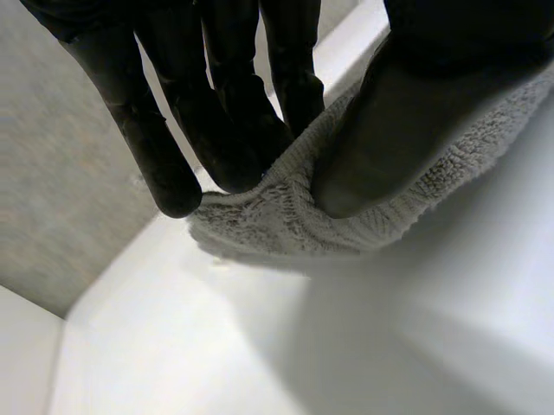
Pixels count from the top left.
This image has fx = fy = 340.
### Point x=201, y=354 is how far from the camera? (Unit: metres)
It's 0.285 m away.

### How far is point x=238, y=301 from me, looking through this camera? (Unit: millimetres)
Close to 305 mm.

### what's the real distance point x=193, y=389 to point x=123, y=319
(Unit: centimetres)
roughly 22.3 cm

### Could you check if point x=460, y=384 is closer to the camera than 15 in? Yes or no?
yes

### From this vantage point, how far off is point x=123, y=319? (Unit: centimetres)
43.9 cm.

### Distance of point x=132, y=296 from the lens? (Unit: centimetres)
47.6 cm or so.

